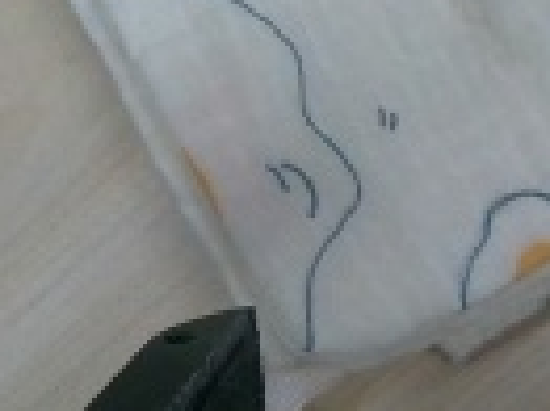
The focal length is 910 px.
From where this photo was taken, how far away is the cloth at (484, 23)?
5.9 in
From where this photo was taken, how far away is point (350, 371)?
5.9 in
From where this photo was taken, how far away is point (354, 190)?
5.9 in
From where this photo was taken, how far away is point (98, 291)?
6.8 in
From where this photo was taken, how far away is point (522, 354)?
6.0 in
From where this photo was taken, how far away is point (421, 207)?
5.7 in
